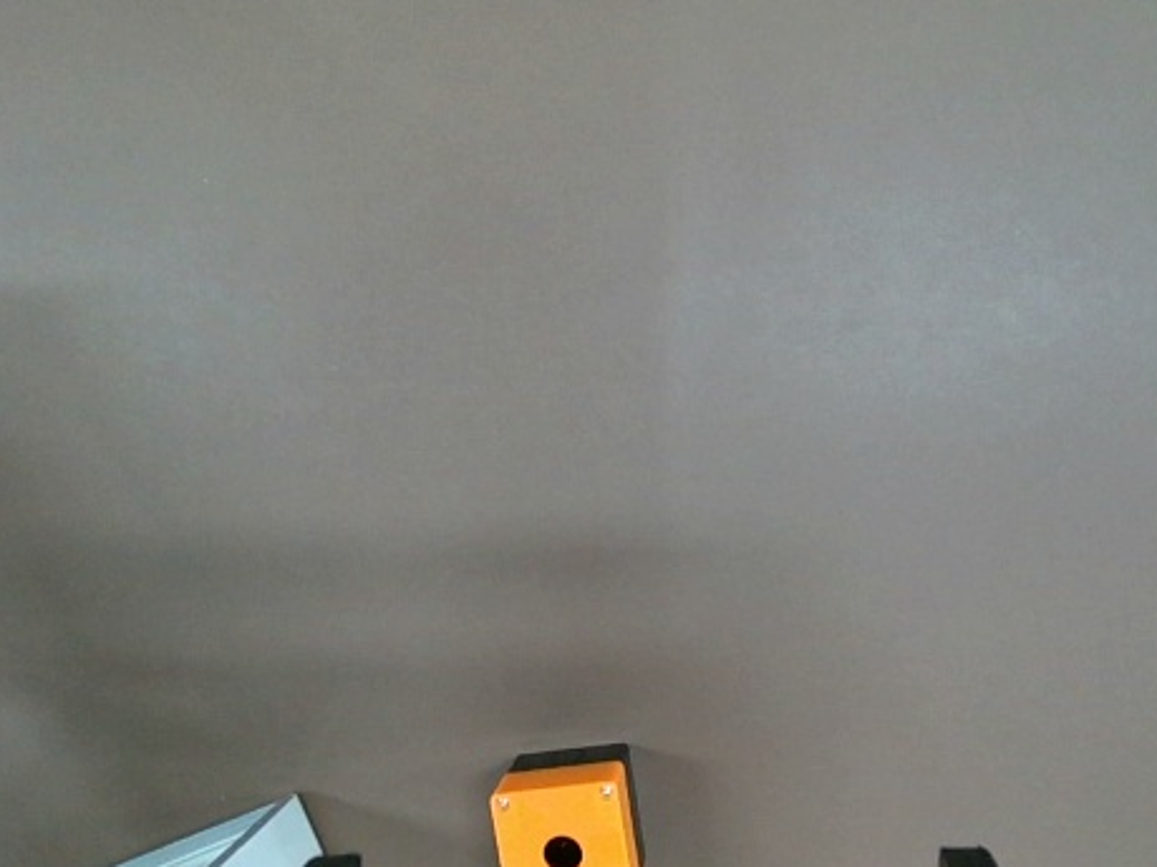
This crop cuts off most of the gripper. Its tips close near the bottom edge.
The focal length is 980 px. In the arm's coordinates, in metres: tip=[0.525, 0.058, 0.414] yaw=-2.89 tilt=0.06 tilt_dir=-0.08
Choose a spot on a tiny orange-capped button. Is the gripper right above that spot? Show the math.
Tiny orange-capped button: at (563, 807)
Spot straight below the gripper: (730, 540)
Error right in the image ~ -0.093 m
Error up in the image ~ -0.141 m
Image right, in the arm's axes = (cos(yaw), sin(yaw)) = (cos(-2.89), sin(-2.89)) = (-0.969, -0.249)
Image up, in the arm's axes = (-sin(yaw), cos(yaw)) = (0.249, -0.969)
Move = error right * image right + error up * image up = -0.093 * (-0.969, -0.249) + (-0.141) * (0.249, -0.969) = (0.055, 0.160) m
New position = tip + move = (0.525, 0.058) + (0.055, 0.160) = (0.580, 0.218) m
Distance to move = sqrt(0.055**2 + 0.160**2) = 0.169 m
Lined up (within 0.02 m)? 0.169 >= 0.02, so no
